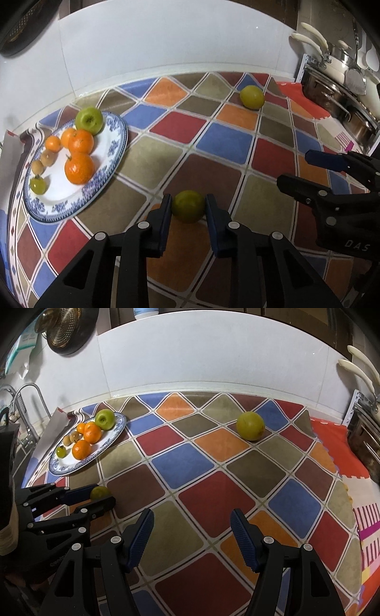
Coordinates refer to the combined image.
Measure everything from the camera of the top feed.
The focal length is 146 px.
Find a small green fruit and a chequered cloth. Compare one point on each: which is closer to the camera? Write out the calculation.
Small green fruit: pixel (188, 209), depth: about 10.5 cm
Chequered cloth: pixel (213, 142), depth: about 19.7 cm
Compare the depths: 10.5 < 19.7
Closer to the camera: small green fruit
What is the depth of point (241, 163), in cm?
17.3
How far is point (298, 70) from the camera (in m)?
0.362
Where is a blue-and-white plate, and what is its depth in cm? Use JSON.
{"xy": [113, 151], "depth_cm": 16.8}
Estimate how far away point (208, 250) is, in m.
0.110
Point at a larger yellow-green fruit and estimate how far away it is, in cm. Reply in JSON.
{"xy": [252, 97], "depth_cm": 23.6}
